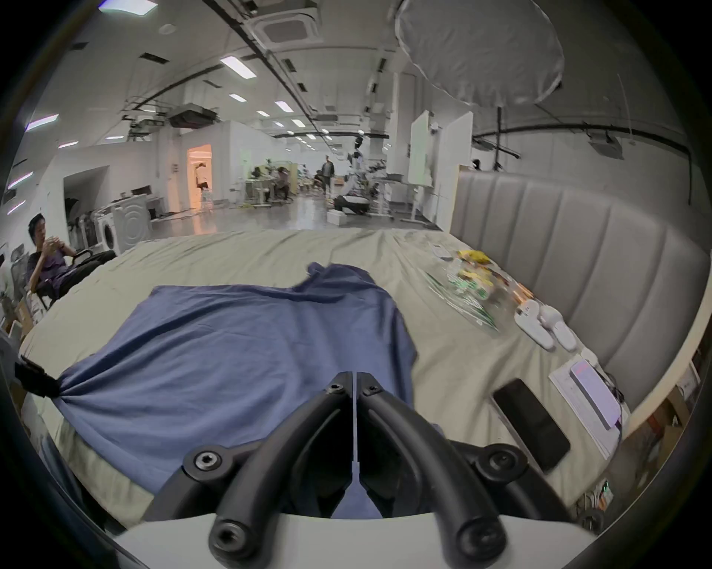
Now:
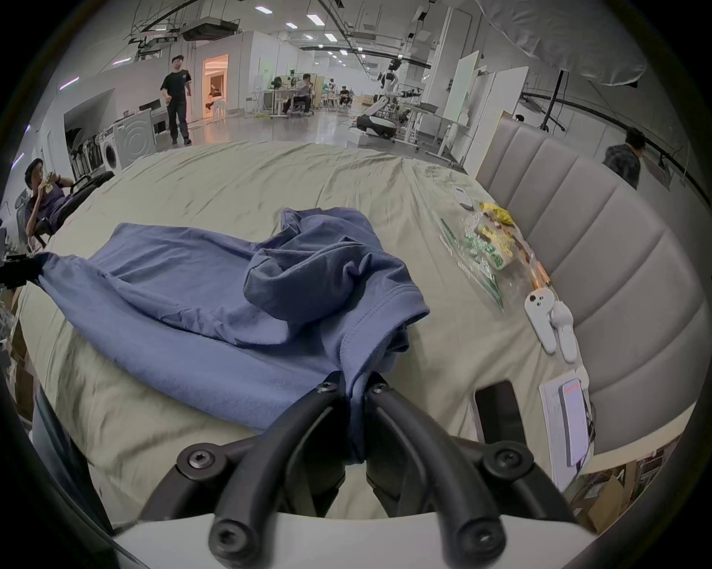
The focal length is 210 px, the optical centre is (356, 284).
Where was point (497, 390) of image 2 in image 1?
[511, 389]
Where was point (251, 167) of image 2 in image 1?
[256, 254]
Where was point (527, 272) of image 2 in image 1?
[510, 294]
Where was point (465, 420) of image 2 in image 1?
[491, 418]
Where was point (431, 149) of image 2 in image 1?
[404, 215]
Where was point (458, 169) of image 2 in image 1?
[432, 228]
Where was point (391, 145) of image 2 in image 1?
[368, 220]
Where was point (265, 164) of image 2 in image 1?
[268, 251]
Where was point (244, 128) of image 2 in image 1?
[232, 218]
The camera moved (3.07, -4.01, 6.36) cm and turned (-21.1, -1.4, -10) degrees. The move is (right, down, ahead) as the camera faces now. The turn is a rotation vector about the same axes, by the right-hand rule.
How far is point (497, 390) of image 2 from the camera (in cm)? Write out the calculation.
Same point in image 1: (511, 389)
Lens distortion: too large to triangulate
Estimated depth ~ 21.6 cm
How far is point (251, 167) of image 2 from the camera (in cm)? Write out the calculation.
Same point in image 1: (256, 254)
Lens distortion: too large to triangulate
Estimated depth ~ 52.0 cm
